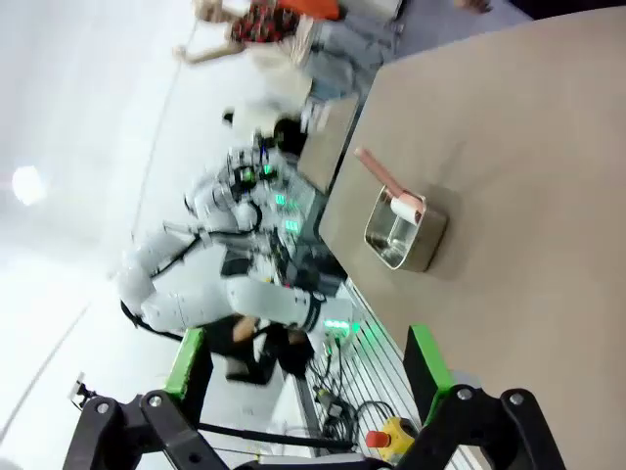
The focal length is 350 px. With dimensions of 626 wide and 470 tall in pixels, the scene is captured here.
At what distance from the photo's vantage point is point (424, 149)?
67.6 centimetres

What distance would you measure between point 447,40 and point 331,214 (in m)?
2.165

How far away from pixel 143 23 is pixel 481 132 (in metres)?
4.439

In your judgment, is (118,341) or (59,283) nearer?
(118,341)

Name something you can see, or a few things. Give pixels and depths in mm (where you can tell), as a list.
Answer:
- pan (403, 234)
- table (528, 196): 391 mm

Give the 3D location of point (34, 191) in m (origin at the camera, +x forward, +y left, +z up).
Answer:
(3.654, 3.725, 0.653)

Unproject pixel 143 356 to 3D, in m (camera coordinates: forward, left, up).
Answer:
(2.801, 1.525, -1.038)

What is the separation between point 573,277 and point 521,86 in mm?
305

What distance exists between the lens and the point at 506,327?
0.371 m

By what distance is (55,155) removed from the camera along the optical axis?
3608 mm

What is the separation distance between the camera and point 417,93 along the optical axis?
770mm

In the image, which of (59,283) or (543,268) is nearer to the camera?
(543,268)

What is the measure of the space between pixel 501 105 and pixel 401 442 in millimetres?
637

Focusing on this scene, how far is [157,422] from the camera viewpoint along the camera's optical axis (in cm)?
7.9

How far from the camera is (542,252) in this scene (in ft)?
1.149

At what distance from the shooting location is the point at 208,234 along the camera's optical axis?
113.2cm

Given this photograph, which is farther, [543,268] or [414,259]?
[414,259]

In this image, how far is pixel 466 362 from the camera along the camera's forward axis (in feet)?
1.361
